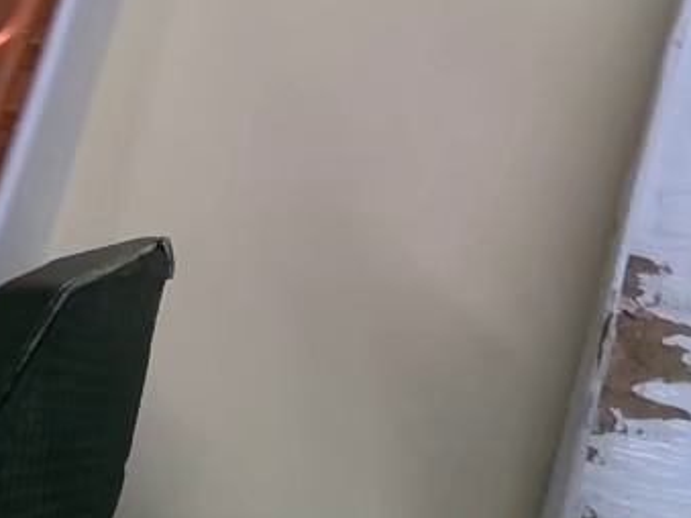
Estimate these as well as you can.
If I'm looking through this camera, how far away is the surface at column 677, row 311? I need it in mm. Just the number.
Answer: 166
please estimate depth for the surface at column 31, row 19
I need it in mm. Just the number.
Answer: 174
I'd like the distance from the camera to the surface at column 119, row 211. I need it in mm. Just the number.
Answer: 183
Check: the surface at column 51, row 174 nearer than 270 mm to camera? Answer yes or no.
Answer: yes
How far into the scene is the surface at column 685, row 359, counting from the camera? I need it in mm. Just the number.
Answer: 161
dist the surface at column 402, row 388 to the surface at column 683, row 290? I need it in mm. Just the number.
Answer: 64
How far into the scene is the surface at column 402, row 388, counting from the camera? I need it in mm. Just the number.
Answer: 163
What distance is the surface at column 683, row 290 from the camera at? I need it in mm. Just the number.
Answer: 168
